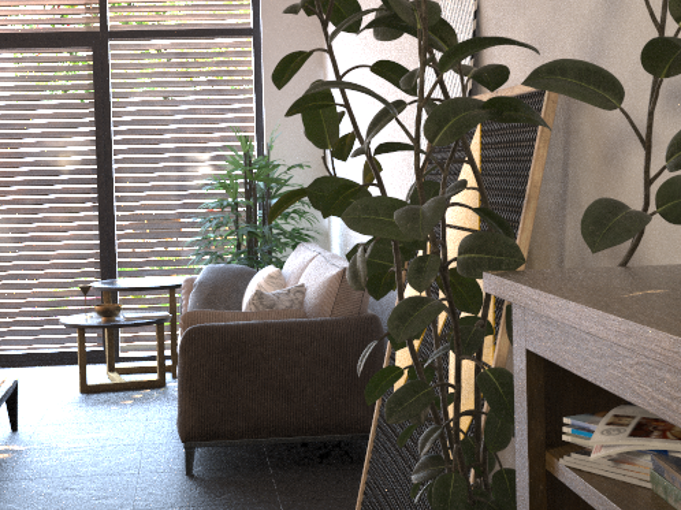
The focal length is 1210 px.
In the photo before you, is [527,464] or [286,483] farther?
[286,483]

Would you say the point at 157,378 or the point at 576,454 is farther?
the point at 157,378

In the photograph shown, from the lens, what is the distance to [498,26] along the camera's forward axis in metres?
3.94

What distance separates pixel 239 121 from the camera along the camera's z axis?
8.91 metres

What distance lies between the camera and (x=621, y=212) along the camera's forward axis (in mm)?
2202

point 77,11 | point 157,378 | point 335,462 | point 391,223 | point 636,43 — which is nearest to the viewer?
point 391,223

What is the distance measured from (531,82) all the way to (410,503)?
6.45ft

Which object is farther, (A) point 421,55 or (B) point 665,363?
(A) point 421,55

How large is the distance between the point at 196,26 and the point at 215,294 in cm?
253

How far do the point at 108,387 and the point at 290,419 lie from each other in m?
2.51

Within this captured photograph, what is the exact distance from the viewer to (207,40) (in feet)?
29.0

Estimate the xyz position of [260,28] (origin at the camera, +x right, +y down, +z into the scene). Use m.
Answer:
(-0.59, -1.66, 8.80)

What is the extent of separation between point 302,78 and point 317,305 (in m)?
3.43

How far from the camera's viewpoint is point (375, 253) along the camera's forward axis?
3222 millimetres

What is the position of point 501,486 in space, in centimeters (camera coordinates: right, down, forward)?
(36, 52, 276)

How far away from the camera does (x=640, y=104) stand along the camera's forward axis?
276 centimetres

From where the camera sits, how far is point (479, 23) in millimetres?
4187

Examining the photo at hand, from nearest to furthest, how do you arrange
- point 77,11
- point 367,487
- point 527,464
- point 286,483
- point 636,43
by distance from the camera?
point 527,464, point 636,43, point 367,487, point 286,483, point 77,11

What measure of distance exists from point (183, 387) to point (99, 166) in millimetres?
3635

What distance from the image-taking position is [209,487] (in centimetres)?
530

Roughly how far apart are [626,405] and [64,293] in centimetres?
712

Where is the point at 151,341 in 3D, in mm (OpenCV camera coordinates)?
(-1403, 637, 8930)

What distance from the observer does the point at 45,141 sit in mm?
8732
